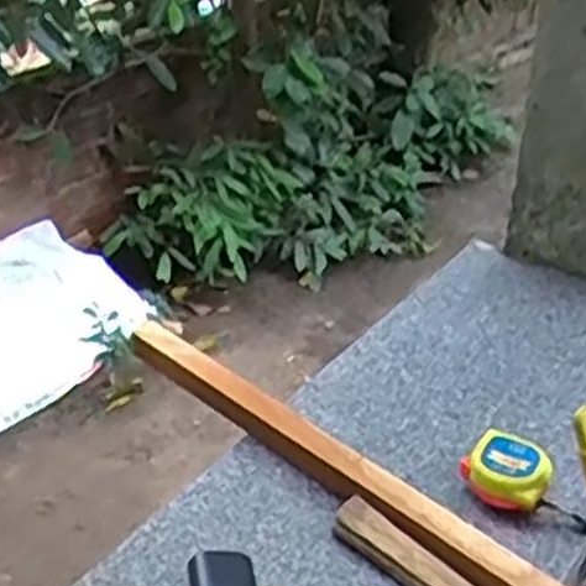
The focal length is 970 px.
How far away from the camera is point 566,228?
1.052 metres

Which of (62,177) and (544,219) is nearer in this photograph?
(544,219)

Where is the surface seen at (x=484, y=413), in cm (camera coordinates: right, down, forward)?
(17.5, 11.1, 88.1)

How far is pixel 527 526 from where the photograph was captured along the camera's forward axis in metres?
0.760

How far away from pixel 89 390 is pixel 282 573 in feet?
6.064

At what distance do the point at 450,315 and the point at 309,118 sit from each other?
1.925 metres

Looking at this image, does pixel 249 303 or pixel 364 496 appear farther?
pixel 249 303

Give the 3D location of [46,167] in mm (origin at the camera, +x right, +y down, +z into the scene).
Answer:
(-703, -355, 2806)

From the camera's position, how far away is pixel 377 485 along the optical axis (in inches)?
29.86

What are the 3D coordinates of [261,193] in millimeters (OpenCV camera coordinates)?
(-91, -285, 2840)

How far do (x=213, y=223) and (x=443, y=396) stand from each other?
194.6cm

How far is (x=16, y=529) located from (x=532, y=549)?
164.7 centimetres

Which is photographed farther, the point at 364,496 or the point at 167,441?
the point at 167,441

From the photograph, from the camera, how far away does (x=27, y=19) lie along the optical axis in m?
2.444

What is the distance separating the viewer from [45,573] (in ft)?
6.487

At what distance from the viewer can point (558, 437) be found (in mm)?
846

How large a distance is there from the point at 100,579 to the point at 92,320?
180.0cm

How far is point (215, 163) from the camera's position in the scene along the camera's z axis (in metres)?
2.852

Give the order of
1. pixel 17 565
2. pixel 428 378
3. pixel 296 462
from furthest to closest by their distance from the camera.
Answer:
pixel 17 565 → pixel 428 378 → pixel 296 462

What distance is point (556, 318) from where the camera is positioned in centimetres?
100.5

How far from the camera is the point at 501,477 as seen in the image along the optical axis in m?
0.761

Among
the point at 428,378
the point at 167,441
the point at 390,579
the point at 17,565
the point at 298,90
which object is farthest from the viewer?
the point at 298,90

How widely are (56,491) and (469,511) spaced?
1.659m
